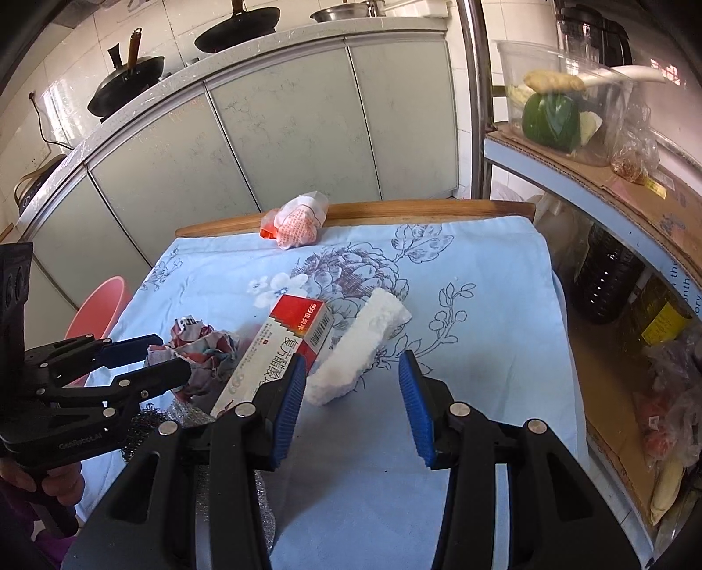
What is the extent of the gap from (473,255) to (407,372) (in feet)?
0.487

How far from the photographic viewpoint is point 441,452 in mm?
64

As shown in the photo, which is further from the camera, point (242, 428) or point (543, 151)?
point (543, 151)

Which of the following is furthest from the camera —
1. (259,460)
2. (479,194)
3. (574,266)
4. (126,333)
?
(574,266)

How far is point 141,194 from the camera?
543 mm

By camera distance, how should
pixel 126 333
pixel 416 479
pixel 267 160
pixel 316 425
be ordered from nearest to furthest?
pixel 416 479 < pixel 316 425 < pixel 126 333 < pixel 267 160

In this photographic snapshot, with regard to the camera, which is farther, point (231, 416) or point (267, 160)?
point (267, 160)

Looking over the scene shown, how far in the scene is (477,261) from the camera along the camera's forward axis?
0.209m

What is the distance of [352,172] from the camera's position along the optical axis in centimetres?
81.1

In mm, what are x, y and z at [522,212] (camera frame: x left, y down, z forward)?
(-185, -83, 241)

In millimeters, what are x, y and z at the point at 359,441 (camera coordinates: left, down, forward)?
(-5, 94, 149)

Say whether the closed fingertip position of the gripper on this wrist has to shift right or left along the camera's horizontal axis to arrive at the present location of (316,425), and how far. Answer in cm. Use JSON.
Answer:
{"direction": "left", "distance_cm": 2.4}

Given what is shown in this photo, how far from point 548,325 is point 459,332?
7.0cm

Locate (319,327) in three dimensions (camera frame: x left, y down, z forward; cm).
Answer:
(2.4, 2.8, 19.7)

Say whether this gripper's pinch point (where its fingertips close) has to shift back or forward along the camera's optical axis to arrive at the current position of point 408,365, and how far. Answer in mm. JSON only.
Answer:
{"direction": "back", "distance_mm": 23}

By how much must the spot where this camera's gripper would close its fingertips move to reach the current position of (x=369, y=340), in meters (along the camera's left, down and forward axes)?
(-0.011, -0.002, 0.054)

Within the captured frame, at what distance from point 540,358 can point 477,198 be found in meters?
0.389

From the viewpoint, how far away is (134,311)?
0.939 ft

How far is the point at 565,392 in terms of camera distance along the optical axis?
123 mm

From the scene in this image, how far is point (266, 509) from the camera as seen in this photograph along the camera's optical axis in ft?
0.366

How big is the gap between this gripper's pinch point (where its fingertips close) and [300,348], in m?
0.062

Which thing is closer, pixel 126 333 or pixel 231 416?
pixel 231 416

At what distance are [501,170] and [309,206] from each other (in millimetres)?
855

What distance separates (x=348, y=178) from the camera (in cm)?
82.3

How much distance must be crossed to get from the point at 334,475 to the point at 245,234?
29.8 cm

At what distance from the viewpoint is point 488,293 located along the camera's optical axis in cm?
19.1

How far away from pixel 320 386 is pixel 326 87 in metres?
0.760
